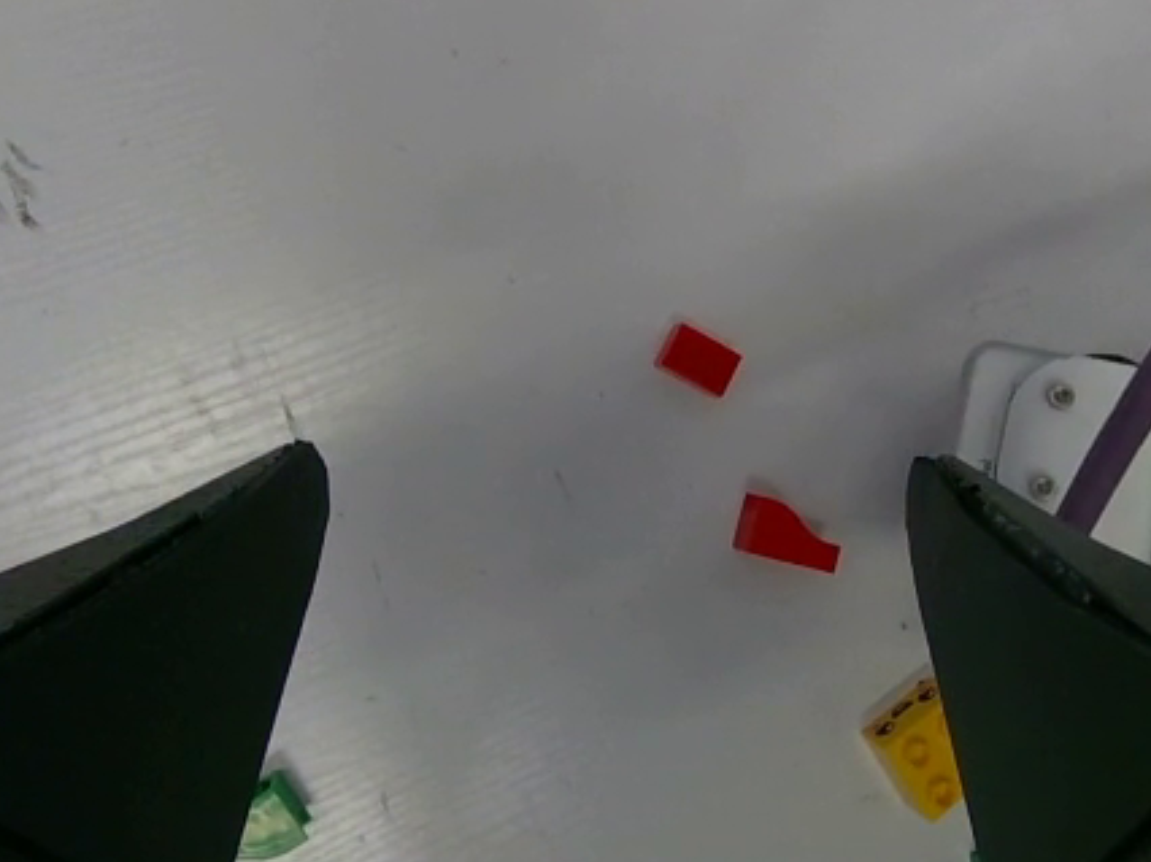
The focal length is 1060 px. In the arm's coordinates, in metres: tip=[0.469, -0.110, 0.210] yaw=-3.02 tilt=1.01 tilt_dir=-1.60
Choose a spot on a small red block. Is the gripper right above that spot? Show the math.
Small red block: at (693, 358)
Where the gripper would land: (493, 462)
Error right in the image ~ 0.064 m
Error up in the image ~ 0.035 m
Image right, in the arm's axes = (cos(yaw), sin(yaw)) = (cos(-3.02), sin(-3.02)) = (-0.993, -0.121)
Image up, in the arm's axes = (-sin(yaw), cos(yaw)) = (0.121, -0.993)
Move = error right * image right + error up * image up = 0.064 * (-0.993, -0.121) + 0.035 * (0.121, -0.993) = (-0.059, -0.042) m
Goal = tip + move = (0.469, -0.110) + (-0.059, -0.042) = (0.410, -0.152) m
Length of the move = sqrt((-0.059)**2 + (-0.042)**2) = 0.072 m
Lined up (within 0.02 m)? 0.072 >= 0.02, so no
